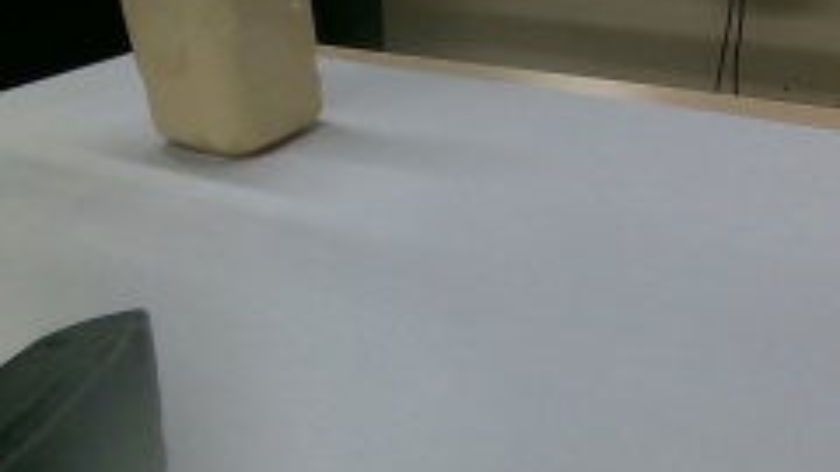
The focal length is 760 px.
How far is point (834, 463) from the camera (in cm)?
20.4
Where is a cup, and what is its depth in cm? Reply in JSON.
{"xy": [218, 1], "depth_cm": 37.6}
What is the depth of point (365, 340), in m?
0.267
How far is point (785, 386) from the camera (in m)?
0.233
